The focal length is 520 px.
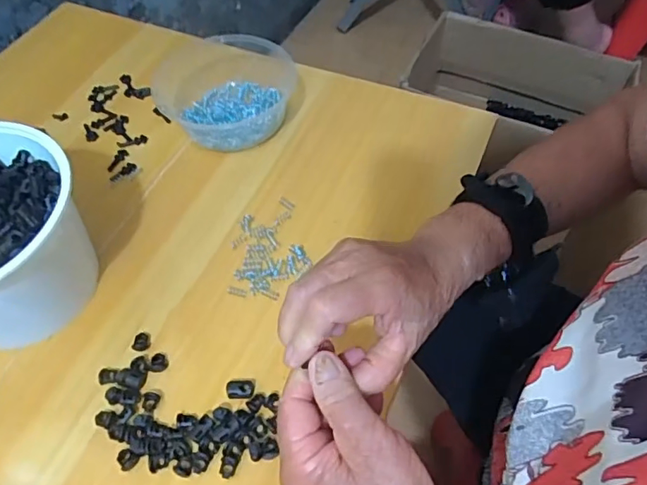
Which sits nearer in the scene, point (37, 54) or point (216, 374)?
point (216, 374)

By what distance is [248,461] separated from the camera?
1.230 ft

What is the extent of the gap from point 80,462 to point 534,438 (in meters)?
0.32

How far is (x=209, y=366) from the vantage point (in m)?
0.42

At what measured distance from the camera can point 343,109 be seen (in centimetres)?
58.4

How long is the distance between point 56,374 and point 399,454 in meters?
0.30

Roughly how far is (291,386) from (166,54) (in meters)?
0.49

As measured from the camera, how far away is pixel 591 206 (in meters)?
0.38

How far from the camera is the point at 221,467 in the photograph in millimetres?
374

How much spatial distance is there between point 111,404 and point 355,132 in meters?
0.35

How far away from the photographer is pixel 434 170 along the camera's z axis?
53.2cm

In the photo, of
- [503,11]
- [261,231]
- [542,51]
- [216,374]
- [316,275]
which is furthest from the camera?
[503,11]

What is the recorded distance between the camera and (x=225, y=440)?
0.38m

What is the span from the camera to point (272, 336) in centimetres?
43.2

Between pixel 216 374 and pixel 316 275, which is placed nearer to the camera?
pixel 316 275

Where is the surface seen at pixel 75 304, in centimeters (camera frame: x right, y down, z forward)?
(-20.1, 5.0, 43.1)

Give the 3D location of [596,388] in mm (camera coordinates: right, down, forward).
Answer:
(141, 75, 264)

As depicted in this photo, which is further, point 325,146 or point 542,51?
point 542,51

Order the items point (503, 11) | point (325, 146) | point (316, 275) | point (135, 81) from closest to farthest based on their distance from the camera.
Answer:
1. point (316, 275)
2. point (325, 146)
3. point (135, 81)
4. point (503, 11)

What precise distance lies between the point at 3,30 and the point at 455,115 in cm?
64.3

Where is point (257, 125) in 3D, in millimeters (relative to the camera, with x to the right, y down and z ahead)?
(-68, -121, 545)

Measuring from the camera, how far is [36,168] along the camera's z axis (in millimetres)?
429

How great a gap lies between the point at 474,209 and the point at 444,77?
1.02m
